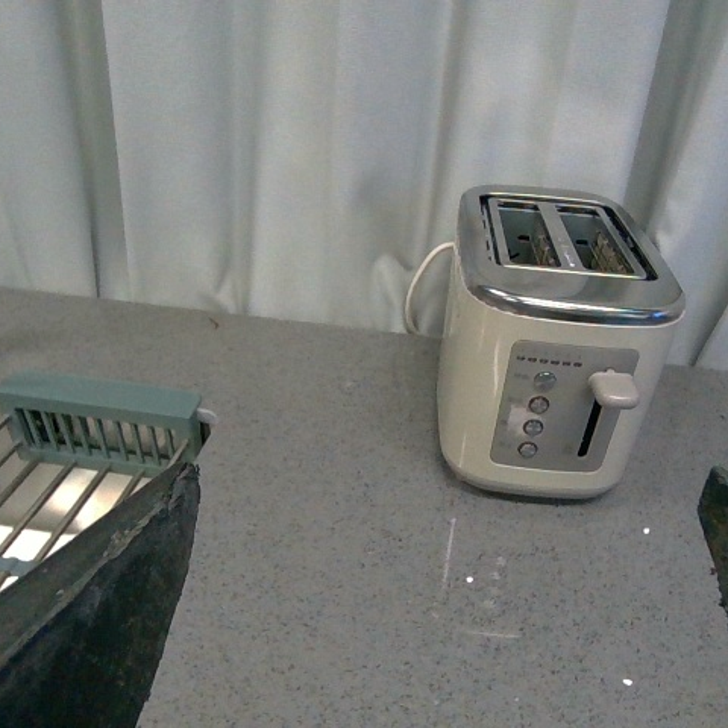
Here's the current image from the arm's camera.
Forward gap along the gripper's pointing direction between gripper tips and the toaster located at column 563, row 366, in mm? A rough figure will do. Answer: 269 mm
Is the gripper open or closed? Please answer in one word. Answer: Open
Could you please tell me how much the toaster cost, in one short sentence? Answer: I'm sorry, but I can't tell the toaster's price from the photo.
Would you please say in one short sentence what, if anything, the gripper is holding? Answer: The gripper doesn't appear to be holding anything.
